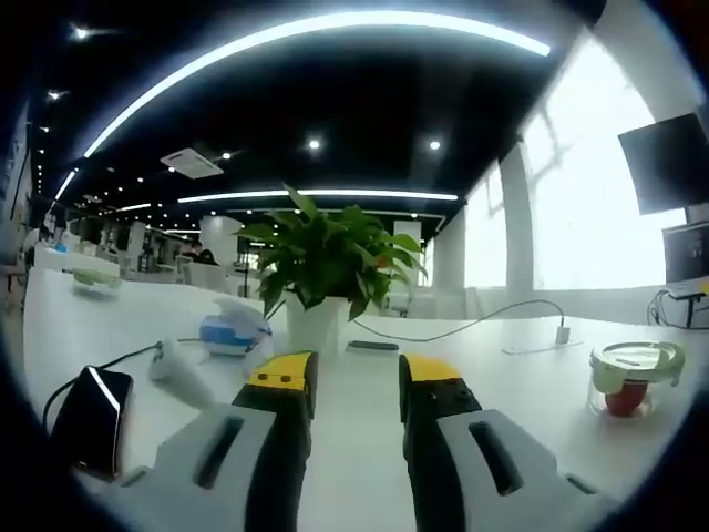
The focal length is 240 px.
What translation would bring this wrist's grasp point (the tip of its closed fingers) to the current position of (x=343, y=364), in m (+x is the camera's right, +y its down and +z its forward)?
(-0.032, 0.154, 0.284)

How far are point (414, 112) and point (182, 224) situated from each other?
5701 mm

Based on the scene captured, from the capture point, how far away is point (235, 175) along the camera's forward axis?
3854 mm

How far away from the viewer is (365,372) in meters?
0.371

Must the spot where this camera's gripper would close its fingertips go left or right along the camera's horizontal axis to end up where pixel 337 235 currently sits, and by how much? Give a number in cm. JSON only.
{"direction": "left", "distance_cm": 3.8}

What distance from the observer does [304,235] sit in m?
0.397

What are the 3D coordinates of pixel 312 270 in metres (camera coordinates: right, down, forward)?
(-0.083, 0.026, 0.387)

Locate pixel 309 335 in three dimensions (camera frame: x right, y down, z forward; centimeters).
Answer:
(-10.3, 15.6, 43.1)

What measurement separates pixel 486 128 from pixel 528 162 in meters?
0.784

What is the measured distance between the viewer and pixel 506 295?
2427 millimetres

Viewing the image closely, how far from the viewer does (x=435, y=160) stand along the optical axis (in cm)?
326.7

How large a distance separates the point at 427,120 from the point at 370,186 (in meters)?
1.918

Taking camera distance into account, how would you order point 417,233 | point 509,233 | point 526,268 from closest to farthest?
point 526,268 < point 509,233 < point 417,233

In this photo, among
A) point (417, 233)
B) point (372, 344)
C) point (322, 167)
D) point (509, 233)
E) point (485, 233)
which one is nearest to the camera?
point (372, 344)

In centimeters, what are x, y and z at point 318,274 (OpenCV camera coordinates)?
(-7.3, 3.1, 38.3)

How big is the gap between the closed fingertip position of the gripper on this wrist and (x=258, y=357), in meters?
0.240

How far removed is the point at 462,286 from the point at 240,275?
412.7 cm

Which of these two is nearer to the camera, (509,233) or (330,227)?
(330,227)

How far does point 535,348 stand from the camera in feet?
1.481

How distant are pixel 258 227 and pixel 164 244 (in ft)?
19.679

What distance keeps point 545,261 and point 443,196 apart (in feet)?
9.091

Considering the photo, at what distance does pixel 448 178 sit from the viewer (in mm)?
3733

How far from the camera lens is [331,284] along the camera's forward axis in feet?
1.289

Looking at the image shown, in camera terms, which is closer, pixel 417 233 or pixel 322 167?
pixel 322 167

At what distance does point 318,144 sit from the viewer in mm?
3159

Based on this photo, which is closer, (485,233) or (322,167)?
(485,233)

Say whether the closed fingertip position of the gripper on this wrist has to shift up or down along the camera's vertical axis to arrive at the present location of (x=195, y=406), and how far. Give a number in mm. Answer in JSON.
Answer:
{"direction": "down", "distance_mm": 112}
